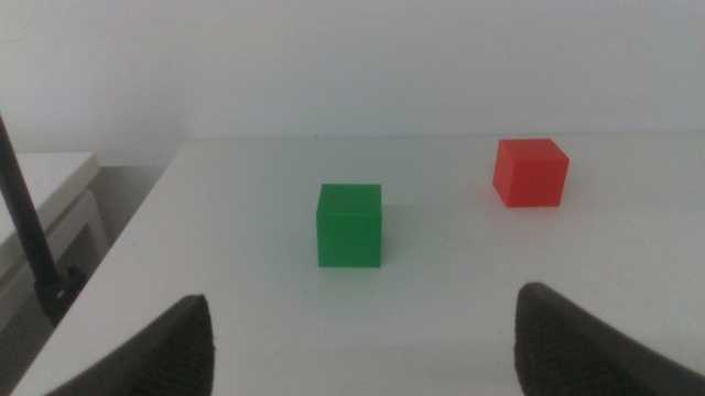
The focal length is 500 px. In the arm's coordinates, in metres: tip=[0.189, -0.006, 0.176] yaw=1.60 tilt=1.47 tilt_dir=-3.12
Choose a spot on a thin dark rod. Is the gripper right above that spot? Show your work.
Thin dark rod: pixel (23, 209)
Going straight down, the gripper lands: below the picture
Offset right in the picture ≈ -0.250 m
Offset up in the picture ≈ 0.243 m
Picture right, in the arm's axes = (cos(yaw), sin(yaw)) = (cos(1.60), sin(1.60)) = (-0.029, 1.000)
Picture up, in the arm's axes = (-sin(yaw), cos(yaw)) = (-1.000, -0.029)
Move = offset right × picture right + offset up × picture up = -0.250 × (-0.029, 1.000) + 0.243 × (-1.000, -0.029) = (-0.236, -0.257) m
Target = tip + move = (0.189, -0.006) + (-0.236, -0.257) = (-0.047, -0.263) m
Length of the move = √((-0.236)² + (-0.257)²) = 0.349 m
Lined up (within 0.02 m)? 0.349 ≥ 0.02, so no
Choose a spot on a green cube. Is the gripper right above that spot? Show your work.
Green cube: pixel (351, 224)
Going straight down, the gripper lands: below the picture
Offset right in the picture ≈ -0.004 m
Offset up in the picture ≈ 0.240 m
Picture right, in the arm's axes = (cos(yaw), sin(yaw)) = (cos(1.60), sin(1.60)) = (-0.029, 1.000)
Picture up, in the arm's axes = (-sin(yaw), cos(yaw)) = (-1.000, -0.029)
Move = offset right × picture right + offset up × picture up = -0.004 × (-0.029, 1.000) + 0.240 × (-1.000, -0.029) = (-0.240, -0.011) m
Target = tip + move = (0.189, -0.006) + (-0.240, -0.011) = (-0.051, -0.017) m
Length of the move = √((-0.240)² + (-0.011)²) = 0.240 m
Lined up (within 0.02 m)? 0.240 ≥ 0.02, so no
